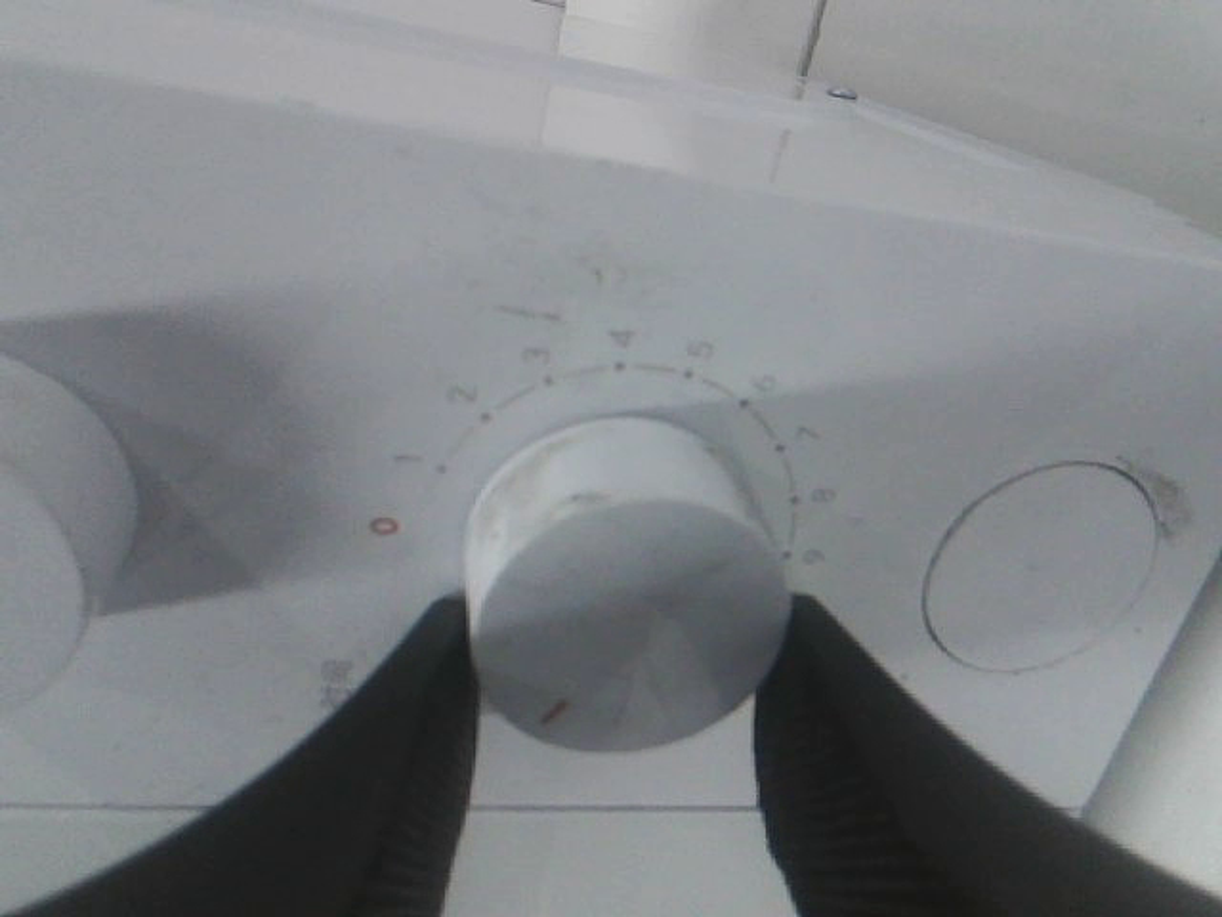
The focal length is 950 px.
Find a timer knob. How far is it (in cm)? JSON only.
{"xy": [631, 554], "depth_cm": 10.2}
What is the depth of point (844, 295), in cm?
11.2
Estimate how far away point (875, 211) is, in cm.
10.9
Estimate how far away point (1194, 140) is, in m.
0.178
